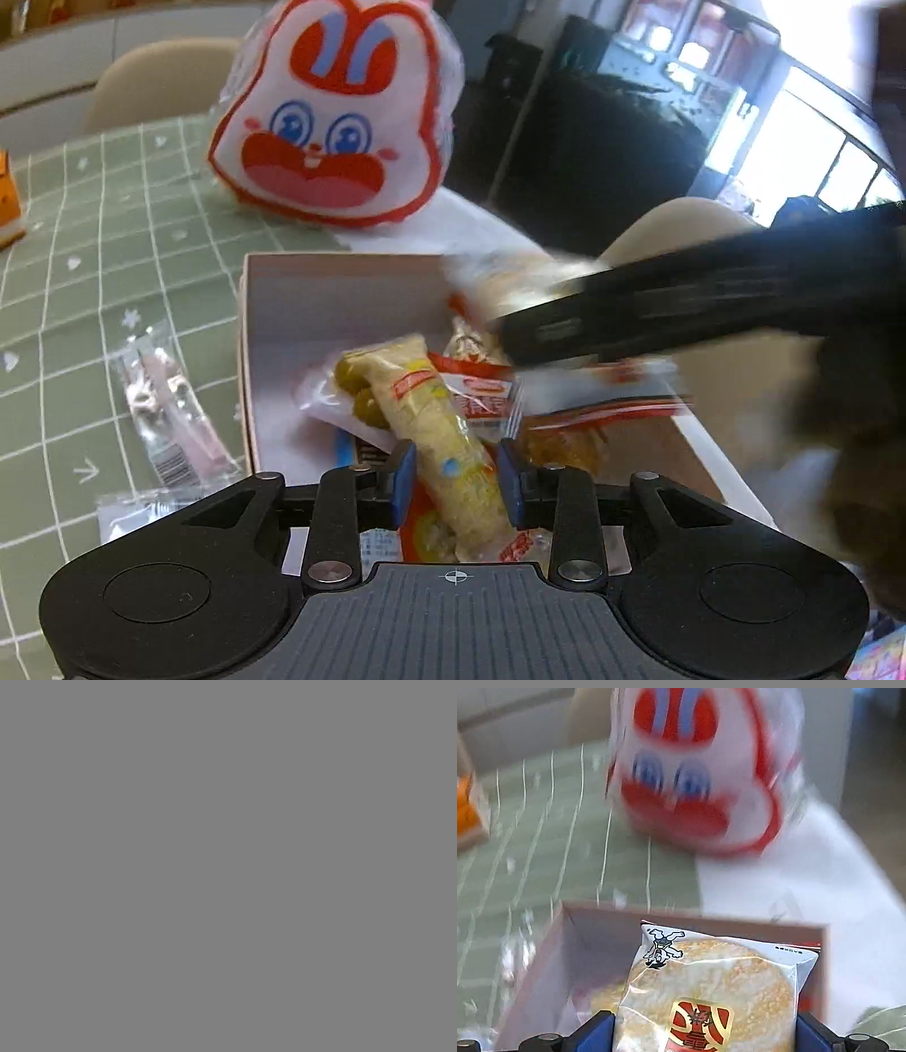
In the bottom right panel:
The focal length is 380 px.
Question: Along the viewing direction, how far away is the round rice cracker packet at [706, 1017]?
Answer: The range from the camera to the round rice cracker packet at [706, 1017] is 0.122 metres.

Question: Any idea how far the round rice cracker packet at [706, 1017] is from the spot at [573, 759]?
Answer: The spot at [573, 759] lies at a distance from the round rice cracker packet at [706, 1017] of about 0.533 metres.

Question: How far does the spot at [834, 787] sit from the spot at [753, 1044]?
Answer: Measured point to point, the spot at [753, 1044] and the spot at [834, 787] are 1.534 metres apart.

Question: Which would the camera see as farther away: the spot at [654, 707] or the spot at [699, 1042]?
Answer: Given the spot at [654, 707] and the spot at [699, 1042], the farther one from the lens is the spot at [654, 707].

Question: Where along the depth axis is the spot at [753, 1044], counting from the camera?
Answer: The spot at [753, 1044] sits 0.113 metres from the camera.

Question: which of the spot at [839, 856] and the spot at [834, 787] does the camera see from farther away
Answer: As for the spot at [839, 856] and the spot at [834, 787], the farther away is the spot at [834, 787].

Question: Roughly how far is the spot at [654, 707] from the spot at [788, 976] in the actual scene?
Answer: The 3D distance between the spot at [654, 707] and the spot at [788, 976] comes to 0.279 metres.

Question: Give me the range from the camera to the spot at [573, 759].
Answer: The camera sees the spot at [573, 759] at a depth of 0.570 metres.

